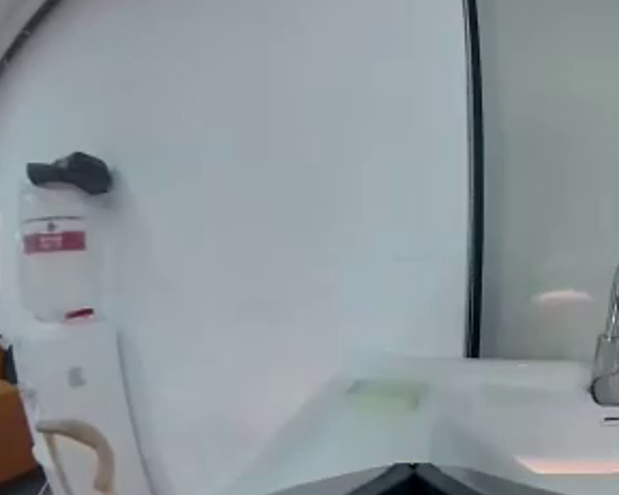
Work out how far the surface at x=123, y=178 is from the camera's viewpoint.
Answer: around 110.5 centimeters
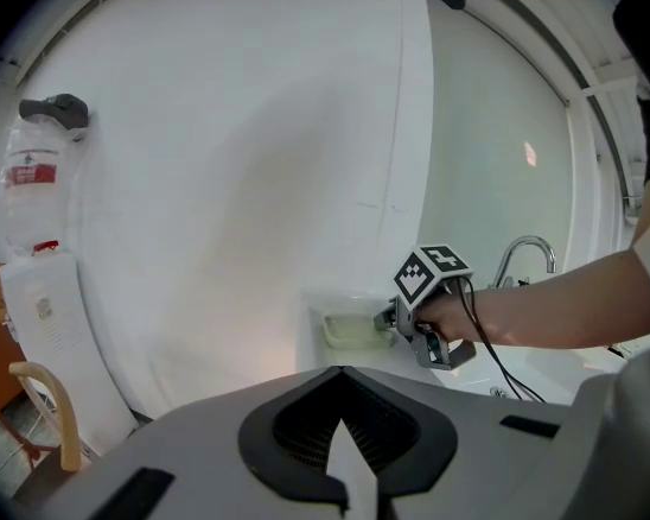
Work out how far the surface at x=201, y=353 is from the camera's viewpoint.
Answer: around 41.6 centimeters
